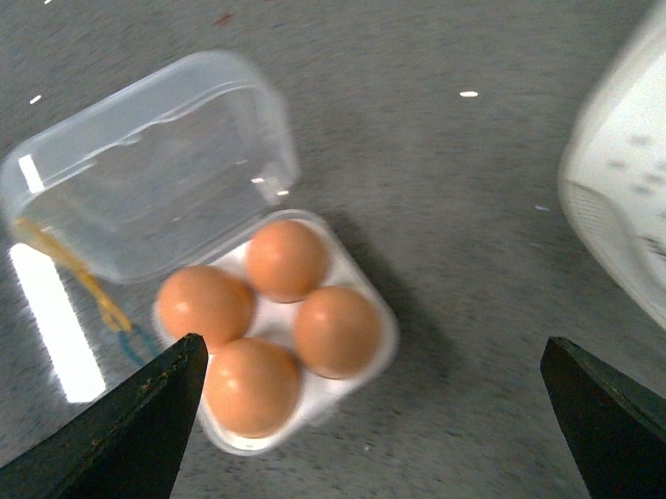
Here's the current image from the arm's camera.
Operator: What forward distance along the gripper's axis separates the fingertips from the egg at (253, 376)?
[a] 0.053 m
[b] 0.096 m
Robot: a
Operator: Estimate the left/right move needed to align the gripper with the egg at (253, 376).
[a] 0.043 m left
[b] 0.043 m right
Robot: a
